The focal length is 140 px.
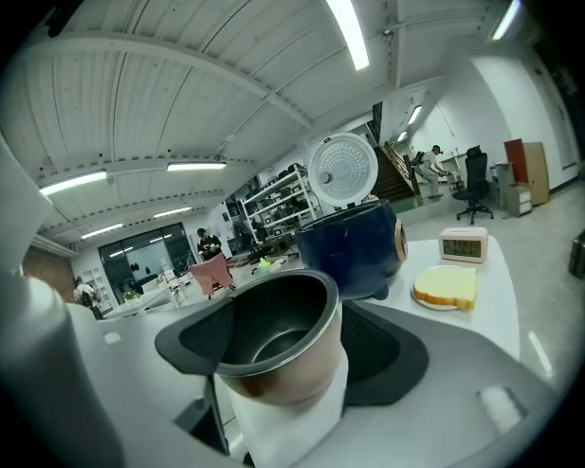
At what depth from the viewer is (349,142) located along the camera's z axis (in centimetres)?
42.8

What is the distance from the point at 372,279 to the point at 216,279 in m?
2.436

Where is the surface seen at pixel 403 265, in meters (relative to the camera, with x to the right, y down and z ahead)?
(0.332, 0.096, 0.366)

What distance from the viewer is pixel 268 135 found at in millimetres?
2801

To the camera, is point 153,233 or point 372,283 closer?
point 372,283

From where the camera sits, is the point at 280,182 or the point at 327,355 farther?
the point at 280,182

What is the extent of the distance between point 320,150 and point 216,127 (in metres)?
2.428

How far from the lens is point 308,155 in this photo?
10.134 feet

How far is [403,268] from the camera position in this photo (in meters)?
0.354

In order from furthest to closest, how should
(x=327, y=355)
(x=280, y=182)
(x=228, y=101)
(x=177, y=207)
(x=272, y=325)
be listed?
1. (x=177, y=207)
2. (x=280, y=182)
3. (x=228, y=101)
4. (x=272, y=325)
5. (x=327, y=355)

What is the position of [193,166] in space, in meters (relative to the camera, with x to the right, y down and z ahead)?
(-1.736, -1.196, 2.073)

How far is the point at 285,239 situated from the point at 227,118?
2.618 metres

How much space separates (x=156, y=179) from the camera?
226.6 cm

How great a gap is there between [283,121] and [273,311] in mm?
3291

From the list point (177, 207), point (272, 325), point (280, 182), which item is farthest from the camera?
point (177, 207)

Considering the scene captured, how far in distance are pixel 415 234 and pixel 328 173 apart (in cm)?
245.9

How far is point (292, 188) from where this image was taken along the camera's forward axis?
320.9cm

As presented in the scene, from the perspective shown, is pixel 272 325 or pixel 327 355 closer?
pixel 327 355

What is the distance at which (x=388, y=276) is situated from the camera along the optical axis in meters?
0.278

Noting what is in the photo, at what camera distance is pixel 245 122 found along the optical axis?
2079 millimetres

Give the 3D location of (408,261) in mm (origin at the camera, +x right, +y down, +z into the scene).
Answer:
(352, 86, 368)

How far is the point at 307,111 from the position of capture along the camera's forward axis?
7.704ft

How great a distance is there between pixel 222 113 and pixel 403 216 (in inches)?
148.92
